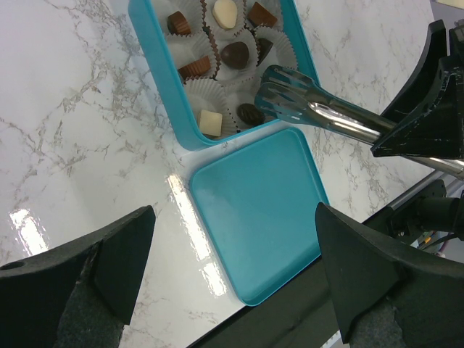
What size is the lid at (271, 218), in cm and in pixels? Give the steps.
Physical span: about 18.9 cm
Edge pixels: (240, 149), (296, 273)
Span in the image = sqrt((296 - 240)^2 + (273 - 149)^2) = 136 px
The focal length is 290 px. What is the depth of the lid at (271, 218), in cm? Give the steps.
Distance = focal length * physical span / span in the image = 290 * 18.9 / 136 = 40.3 cm
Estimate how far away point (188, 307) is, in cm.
32.2
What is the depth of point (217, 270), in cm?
34.2
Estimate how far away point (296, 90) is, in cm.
28.7
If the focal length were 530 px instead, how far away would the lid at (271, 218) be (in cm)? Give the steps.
Distance = focal length * physical span / span in the image = 530 * 18.9 / 136 = 73.7 cm
